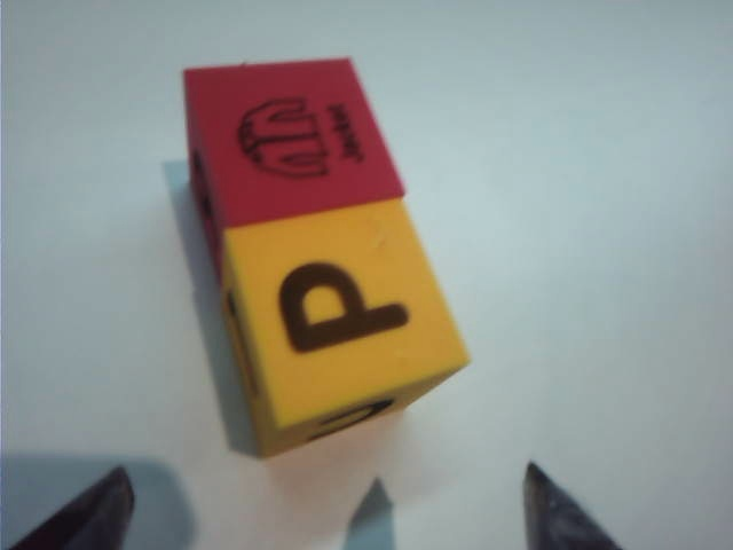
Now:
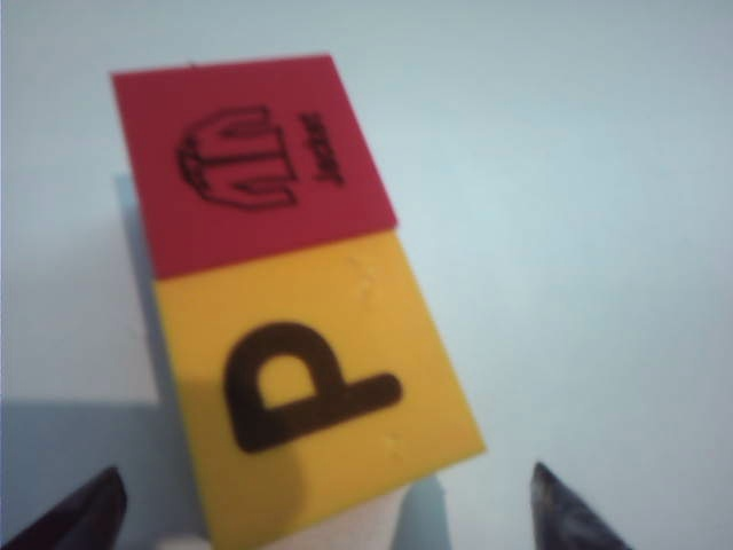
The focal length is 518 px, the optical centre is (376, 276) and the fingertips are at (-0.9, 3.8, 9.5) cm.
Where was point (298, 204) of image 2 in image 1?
[329, 175]
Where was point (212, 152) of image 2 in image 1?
[264, 133]
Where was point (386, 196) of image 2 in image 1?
[395, 171]
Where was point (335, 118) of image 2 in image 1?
[355, 109]
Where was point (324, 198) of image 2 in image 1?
[348, 171]
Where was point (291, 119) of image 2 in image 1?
[322, 109]
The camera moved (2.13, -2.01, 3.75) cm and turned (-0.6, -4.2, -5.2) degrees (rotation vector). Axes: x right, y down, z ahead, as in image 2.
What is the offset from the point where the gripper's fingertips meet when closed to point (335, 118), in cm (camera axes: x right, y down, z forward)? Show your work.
In image 1: (355, 109)
Lens distortion: small
With the camera's turn undone = (355, 109) rotated by (0.6, 4.2, 5.2) degrees = (408, 103)
Shift in x = 408 - 335 = 73 px
Pixels from centre = 408 - 376 = 32 px
Depth = (focal length · move right - pixels from centre · move ahead) / shift = (518 · 2.13 - 32 · 3.75) / 73 = (1103.34 - 120) / 73 = 983.34 / 73 = 13.5 cm
Right of the camera = (x - centre x) · depth / focal length = (335 - 376) · 13.5 / 518 = -1.1 cm
Down from the camera = (y - centre y) · depth / focal length = (118 - 276) · 13.5 / 518 = -4.1 cm
Offset = (right, down, depth) - fingertips = (-1.1, -4.1, 13.5) - (-0.9, 3.8, 9.5) = (-0.2, -7.9, 4.0) cm
Between the fingers? no
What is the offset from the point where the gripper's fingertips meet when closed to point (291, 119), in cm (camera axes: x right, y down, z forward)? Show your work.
In image 1: (322, 109)
Lens distortion: small
With the camera's turn undone = (322, 109) rotated by (0.6, 4.2, 5.2) degrees = (376, 101)
Shift in x = 376 - 291 = 85 px
Pixels from centre = 376 - 376 = 0 px
Depth = (focal length · move right - pixels from centre · move ahead) / shift = (518 · 2.13 - 0 · 3.75) / 85 = (1103.34 - 0) / 85 = 1103.34 / 85 = 13.0 cm
Right of the camera = (x - centre x) · depth / focal length = (291 - 376) · 13.0 / 518 = -2.1 cm
Down from the camera = (y - centre y) · depth / focal length = (119 - 276) · 13.0 / 518 = -3.9 cm
Offset = (right, down, depth) - fingertips = (-2.1, -3.9, 13.0) - (-0.9, 3.8, 9.5) = (-1.2, -7.7, 3.5) cm
Between the fingers? no
